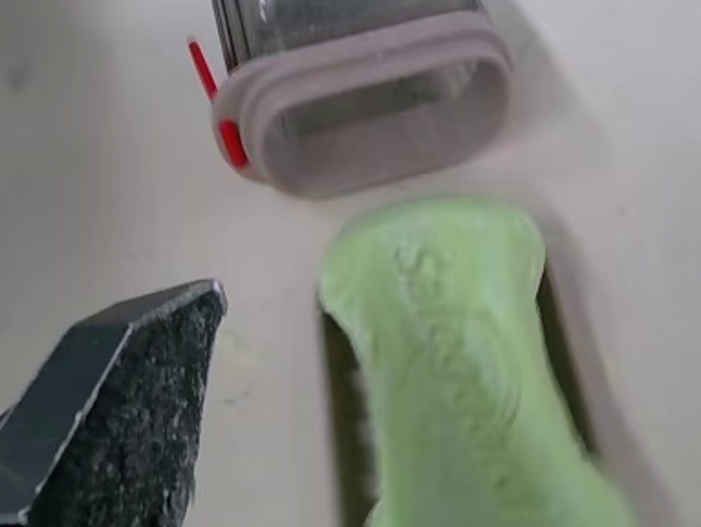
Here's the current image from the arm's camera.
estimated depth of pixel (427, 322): 14.4 centimetres
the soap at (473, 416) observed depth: 13.4 centimetres
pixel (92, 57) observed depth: 22.0 centimetres
